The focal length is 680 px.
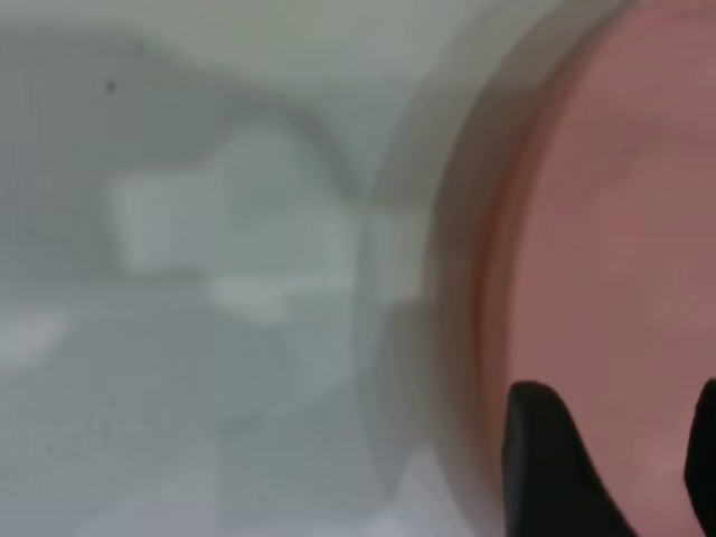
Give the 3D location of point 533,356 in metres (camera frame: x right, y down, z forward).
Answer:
(0.047, 0.022, 0.193)

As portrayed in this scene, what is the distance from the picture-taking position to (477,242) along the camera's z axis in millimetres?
186

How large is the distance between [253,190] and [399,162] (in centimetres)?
3.9

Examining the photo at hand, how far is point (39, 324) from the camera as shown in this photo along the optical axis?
13.3cm

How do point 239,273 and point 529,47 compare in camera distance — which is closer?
point 239,273

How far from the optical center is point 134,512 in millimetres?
148

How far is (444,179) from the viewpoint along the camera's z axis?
179 mm

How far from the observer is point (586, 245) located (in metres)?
0.200

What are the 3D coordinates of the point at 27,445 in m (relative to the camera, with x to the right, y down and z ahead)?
(-0.066, 0.033, 0.135)

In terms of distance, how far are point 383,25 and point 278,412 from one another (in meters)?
0.096

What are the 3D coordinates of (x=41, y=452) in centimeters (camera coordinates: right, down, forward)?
(-6.4, 3.5, 13.7)

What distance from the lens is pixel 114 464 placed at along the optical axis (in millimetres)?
143

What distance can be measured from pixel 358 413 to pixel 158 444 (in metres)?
0.049

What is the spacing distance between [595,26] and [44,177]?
0.497 feet

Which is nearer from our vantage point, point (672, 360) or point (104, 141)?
point (104, 141)

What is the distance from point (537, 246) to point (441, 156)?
1.52 inches

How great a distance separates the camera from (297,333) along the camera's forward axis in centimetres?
16.1

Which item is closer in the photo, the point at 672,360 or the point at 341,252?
the point at 341,252

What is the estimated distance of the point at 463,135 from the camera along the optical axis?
0.592ft

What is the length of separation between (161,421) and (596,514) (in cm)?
9.4

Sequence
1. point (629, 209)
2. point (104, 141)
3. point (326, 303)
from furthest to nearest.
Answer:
point (629, 209), point (326, 303), point (104, 141)

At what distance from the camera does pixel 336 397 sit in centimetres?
16.7

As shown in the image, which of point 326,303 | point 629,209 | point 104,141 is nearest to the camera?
point 104,141
